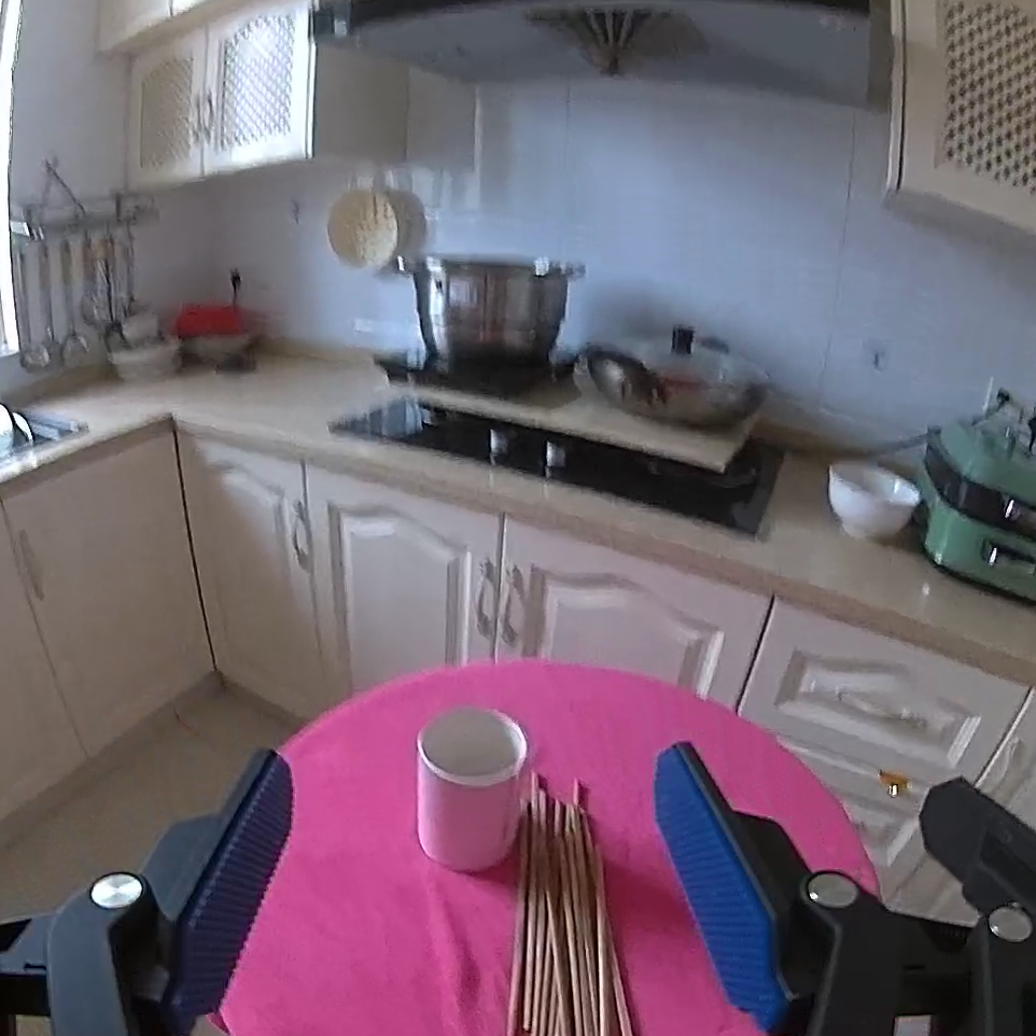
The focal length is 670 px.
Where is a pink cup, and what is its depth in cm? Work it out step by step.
Location: (473, 755)
Endpoints: (417, 790), (518, 790)
Apparent size = 518 - 417 = 101 px
Physical size ~ 7.3 cm
Depth = focal length * physical size / apparent size = 670 * 7.3 / 101 = 48.4 cm
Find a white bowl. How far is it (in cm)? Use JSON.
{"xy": [873, 503], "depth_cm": 80.9}
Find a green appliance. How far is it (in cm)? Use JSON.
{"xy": [993, 503], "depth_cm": 67.8}
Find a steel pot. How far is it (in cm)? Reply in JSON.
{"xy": [478, 308], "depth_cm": 103.1}
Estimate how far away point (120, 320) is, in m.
1.528
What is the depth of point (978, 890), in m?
0.087
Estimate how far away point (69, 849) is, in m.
1.149
